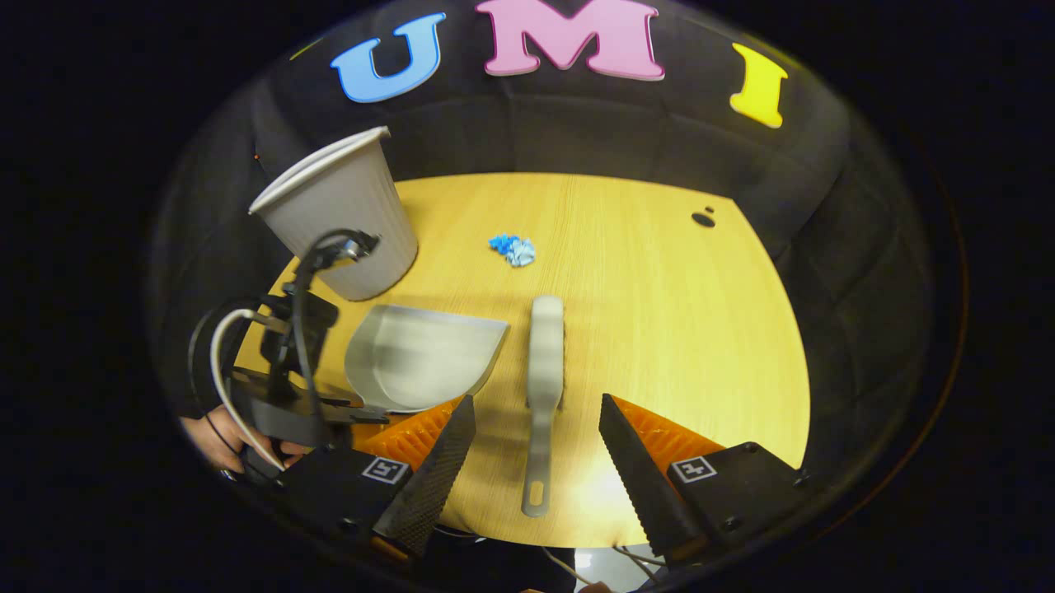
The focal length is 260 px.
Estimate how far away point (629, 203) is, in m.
0.470
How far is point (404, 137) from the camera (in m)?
0.476
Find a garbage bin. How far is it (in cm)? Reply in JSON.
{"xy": [346, 223], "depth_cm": 24.1}
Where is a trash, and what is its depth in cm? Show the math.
Position in the image: (513, 249)
Opposite edges: (491, 248), (535, 253)
Apparent size = sqrt((535 - 491)^2 + (253 - 248)^2) = 44 px
Actual size: about 7.0 cm
Distance from the camera = focal length * actual size / apparent size = 260 * 7.0 / 44 = 41.4 cm
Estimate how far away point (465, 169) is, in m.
0.573
